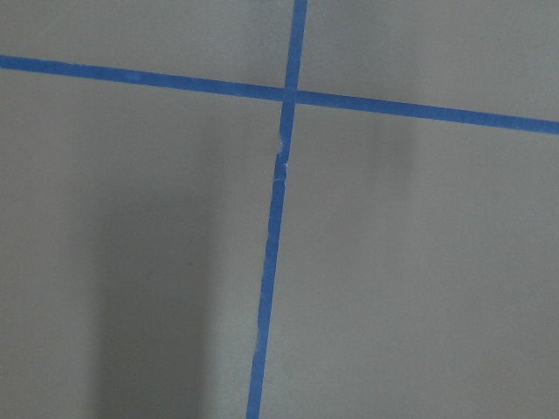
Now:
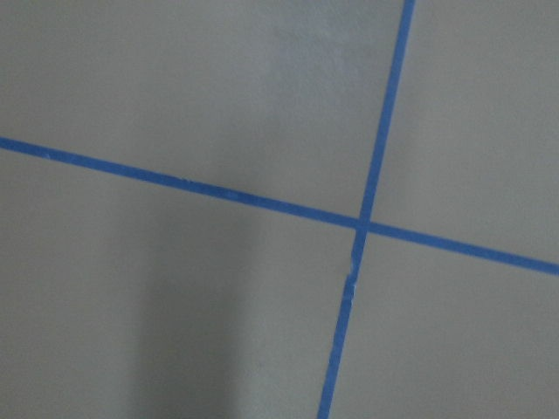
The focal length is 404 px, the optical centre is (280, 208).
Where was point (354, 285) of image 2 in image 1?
[285, 163]
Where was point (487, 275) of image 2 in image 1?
[435, 137]
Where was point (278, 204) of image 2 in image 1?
[188, 82]
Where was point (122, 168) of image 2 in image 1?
[2, 58]
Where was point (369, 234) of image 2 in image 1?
[297, 105]
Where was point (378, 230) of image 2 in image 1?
[307, 99]
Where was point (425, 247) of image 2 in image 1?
[362, 113]
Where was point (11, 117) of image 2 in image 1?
out of view
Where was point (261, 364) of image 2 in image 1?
[192, 263]
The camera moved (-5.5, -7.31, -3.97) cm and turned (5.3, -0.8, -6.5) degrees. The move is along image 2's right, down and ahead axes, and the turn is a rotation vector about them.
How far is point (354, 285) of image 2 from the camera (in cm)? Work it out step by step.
In image 1: (285, 163)
Lens distortion: small
With the camera's turn undone = (285, 163) rotated by (-5.3, 0.8, 6.5) degrees = (294, 202)
Parallax in y = 202 - 285 = -83 px
Pixels from centre = 202 - 208 = -6 px
Depth = (focal length · move down - pixels from centre · move ahead) / parallax = (404 · (-7.31) - (-6) · (-3.97)) / (-83) = (-2953.24 - 23.82) / (-83) = -2977.06 / (-83) = 35.9 cm
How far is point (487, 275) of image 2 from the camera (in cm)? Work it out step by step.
In image 1: (435, 137)
Lens distortion: small
With the camera's turn undone = (435, 137) rotated by (-5.3, 0.8, 6.5) degrees = (445, 193)
Parallax in y = 193 - 275 = -82 px
Pixels from centre = 193 - 208 = -15 px
Depth = (focal length · move down - pixels from centre · move ahead) / parallax = (404 · (-7.31) - (-15) · (-3.97)) / (-82) = (-2953.24 - 59.55) / (-82) = -3012.79 / (-82) = 36.7 cm
